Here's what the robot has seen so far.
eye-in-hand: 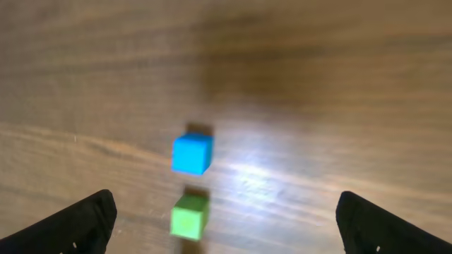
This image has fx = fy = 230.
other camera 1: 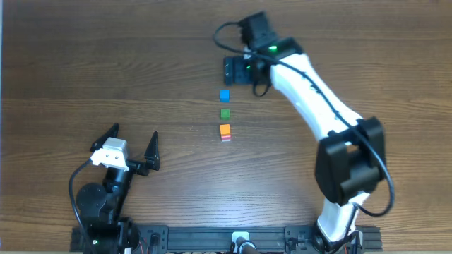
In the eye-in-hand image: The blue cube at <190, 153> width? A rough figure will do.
About 31 mm.
